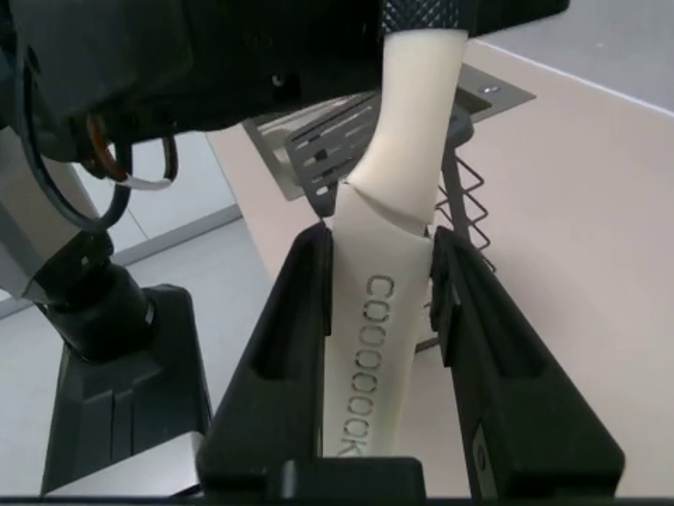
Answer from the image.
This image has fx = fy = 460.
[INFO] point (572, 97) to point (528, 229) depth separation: 14.1 centimetres
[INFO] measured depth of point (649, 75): 60.6 centimetres
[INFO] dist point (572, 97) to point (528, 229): 26.7 centimetres
